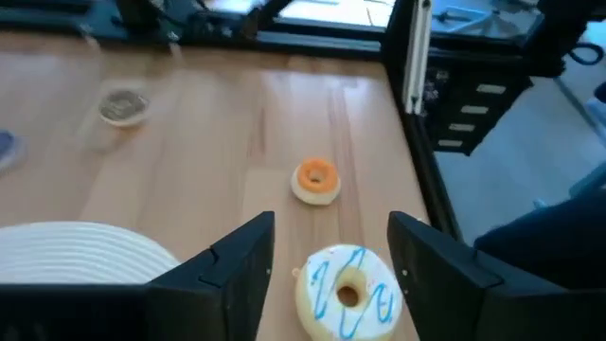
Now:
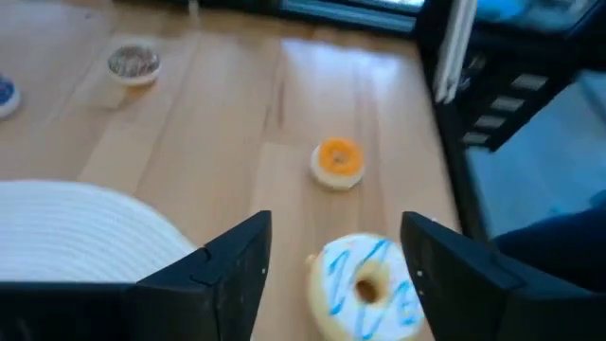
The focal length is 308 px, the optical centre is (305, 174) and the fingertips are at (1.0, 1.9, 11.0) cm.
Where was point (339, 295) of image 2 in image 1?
[322, 301]
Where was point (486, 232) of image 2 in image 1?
[457, 236]
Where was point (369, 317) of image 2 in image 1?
[350, 319]
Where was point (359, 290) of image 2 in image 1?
[339, 295]
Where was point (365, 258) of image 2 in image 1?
[344, 266]
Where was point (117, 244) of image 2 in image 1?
[116, 273]
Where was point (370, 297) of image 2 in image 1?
[350, 301]
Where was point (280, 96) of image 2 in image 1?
[261, 124]
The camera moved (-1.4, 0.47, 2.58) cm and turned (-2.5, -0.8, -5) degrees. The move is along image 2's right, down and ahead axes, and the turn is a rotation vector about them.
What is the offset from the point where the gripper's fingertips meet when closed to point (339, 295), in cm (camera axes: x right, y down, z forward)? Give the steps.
Match in image 1: (322, 301)
Lens distortion: small
Corrected for the turn = (322, 301) rotated by (2.5, 0.8, 5) degrees = (316, 287)
Disparity in x = 316 - 339 = -23 px
Pixels from centre = 316 - 305 = 11 px
Depth = (focal length * move right - pixels from centre * move ahead) / disparity = (308 * (-1.4) - 11 * 2.58) / (-23) = (-431.2 - 28.38) / (-23) = -459.58 / (-23) = 20.0 cm
Right of the camera = (x - centre x) * depth / focal length = (339 - 305) * 20.0 / 308 = 2.2 cm
Down from the camera = (y - centre y) * depth / focal length = (295 - 174) * 20.0 / 308 = 7.9 cm
Offset = (right, down, depth) - fingertips = (2.2, 7.9, 20.0) - (1.0, 1.9, 11.0) = (1.2, 6.0, 9.0) cm
Between the fingers? no
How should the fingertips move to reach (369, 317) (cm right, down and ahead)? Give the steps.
Match in image 1: (350, 319)
Lens distortion: small
Corrected for the turn = (350, 319) rotated by (2.5, 0.8, 5) degrees = (341, 307)
Disparity in x = 341 - 369 = -28 px
Pixels from centre = 341 - 305 = 36 px
Depth = (focal length * move right - pixels from centre * move ahead) / disparity = (308 * (-1.4) - 36 * 2.58) / (-28) = (-431.2 - 92.88) / (-28) = -524.08 / (-28) = 18.7 cm
Right of the camera = (x - centre x) * depth / focal length = (369 - 305) * 18.7 / 308 = 3.9 cm
Down from the camera = (y - centre y) * depth / focal length = (317 - 174) * 18.7 / 308 = 8.7 cm
Offset = (right, down, depth) - fingertips = (3.9, 8.7, 18.7) - (1.0, 1.9, 11.0) = (2.9, 6.8, 7.7) cm
Between the fingers? no
